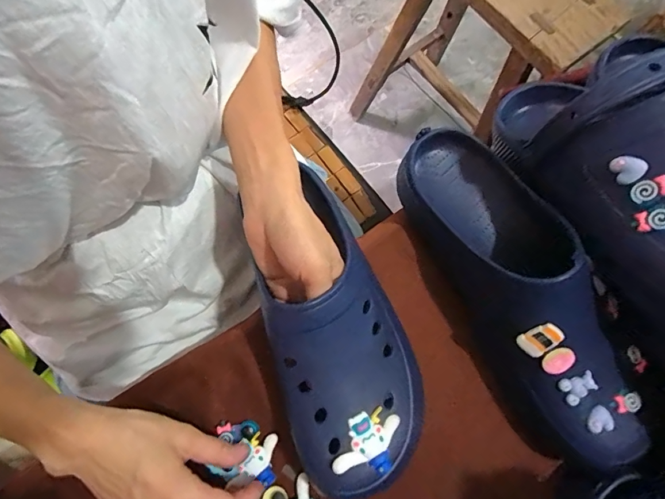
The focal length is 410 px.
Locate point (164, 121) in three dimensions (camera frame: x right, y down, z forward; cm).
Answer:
(-10.9, -8.2, 26.1)

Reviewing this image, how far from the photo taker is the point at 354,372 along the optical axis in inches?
12.40

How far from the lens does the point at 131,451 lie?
0.273 m

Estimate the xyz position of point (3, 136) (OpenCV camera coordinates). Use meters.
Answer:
(-0.162, -0.055, 0.195)

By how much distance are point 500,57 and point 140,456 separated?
4.254 ft

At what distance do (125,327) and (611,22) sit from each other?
2.668 ft

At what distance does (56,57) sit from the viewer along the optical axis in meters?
0.184

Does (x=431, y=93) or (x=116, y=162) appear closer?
(x=116, y=162)

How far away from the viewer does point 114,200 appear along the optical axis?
31.0 centimetres

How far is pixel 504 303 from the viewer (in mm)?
345

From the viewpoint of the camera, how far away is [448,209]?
1.213 feet

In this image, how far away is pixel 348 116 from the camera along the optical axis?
3.927 feet

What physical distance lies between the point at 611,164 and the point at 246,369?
329 millimetres

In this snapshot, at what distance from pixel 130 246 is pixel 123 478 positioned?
0.200 metres

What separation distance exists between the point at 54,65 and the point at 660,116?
363 millimetres

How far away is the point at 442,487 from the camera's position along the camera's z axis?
0.372 meters

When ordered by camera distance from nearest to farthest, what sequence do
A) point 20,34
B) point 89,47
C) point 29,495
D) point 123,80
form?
point 20,34 < point 89,47 < point 123,80 < point 29,495

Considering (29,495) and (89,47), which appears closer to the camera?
(89,47)

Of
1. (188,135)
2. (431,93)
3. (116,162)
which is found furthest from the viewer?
(431,93)

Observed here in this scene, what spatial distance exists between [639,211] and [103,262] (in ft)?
1.425

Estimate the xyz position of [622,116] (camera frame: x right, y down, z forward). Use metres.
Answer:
(0.200, -0.092, 0.295)

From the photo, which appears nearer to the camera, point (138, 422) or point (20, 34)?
point (20, 34)

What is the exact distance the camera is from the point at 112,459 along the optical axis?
270mm
